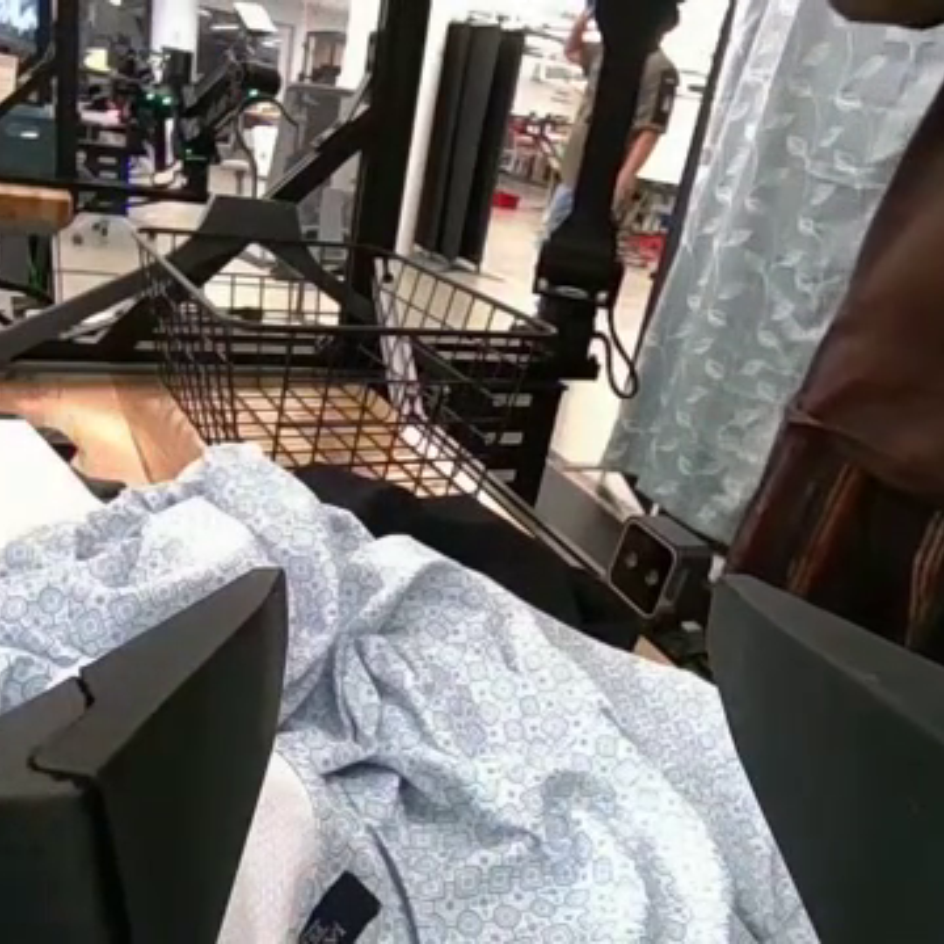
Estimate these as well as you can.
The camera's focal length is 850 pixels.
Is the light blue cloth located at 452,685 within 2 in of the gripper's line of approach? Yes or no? No
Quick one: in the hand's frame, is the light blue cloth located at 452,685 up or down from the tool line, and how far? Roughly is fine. Down 5 in
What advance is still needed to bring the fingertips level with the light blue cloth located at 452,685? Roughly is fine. 7 in
